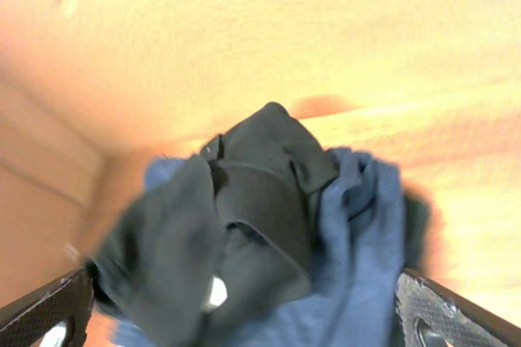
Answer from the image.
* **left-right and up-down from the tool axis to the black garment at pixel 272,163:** 2 centimetres to the right, then 4 centimetres down
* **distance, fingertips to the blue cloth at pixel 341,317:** 18 centimetres
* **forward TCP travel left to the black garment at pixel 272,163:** 17 centimetres
